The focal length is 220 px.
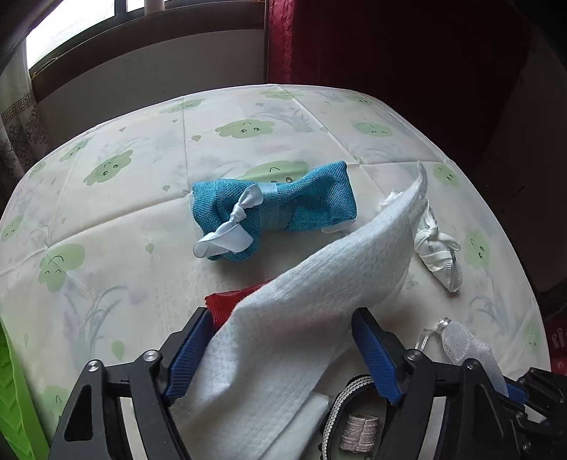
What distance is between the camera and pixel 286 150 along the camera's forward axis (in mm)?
217

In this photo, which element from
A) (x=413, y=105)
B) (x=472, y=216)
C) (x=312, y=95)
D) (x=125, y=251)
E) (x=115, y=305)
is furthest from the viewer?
(x=413, y=105)

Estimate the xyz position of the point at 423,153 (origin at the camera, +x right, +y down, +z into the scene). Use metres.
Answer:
(0.203, -0.117, 0.268)

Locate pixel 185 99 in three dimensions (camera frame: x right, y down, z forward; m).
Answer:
(-0.153, -0.210, 0.287)

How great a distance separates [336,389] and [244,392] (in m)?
0.055

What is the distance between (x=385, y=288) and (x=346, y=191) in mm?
62

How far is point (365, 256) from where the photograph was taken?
9.9cm

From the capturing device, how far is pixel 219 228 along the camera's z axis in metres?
0.112

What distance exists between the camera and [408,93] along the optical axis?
1.712ft

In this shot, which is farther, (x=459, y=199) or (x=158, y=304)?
(x=459, y=199)

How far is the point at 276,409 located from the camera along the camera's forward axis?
7.8 cm

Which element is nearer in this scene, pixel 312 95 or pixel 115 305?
pixel 115 305

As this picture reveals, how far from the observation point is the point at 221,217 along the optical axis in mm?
122

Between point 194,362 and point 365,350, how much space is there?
7.7 cm

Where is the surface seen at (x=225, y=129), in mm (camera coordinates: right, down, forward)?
(-66, -117, 233)

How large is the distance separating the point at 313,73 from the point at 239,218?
0.509 metres

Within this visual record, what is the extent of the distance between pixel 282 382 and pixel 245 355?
2.3cm

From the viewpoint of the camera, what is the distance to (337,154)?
0.225m

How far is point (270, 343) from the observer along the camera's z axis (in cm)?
9.1

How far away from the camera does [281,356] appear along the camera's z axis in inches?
3.59

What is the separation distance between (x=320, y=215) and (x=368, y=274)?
51 mm

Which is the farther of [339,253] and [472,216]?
[472,216]

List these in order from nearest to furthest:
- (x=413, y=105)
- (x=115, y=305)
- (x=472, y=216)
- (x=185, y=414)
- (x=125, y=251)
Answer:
1. (x=185, y=414)
2. (x=115, y=305)
3. (x=125, y=251)
4. (x=472, y=216)
5. (x=413, y=105)
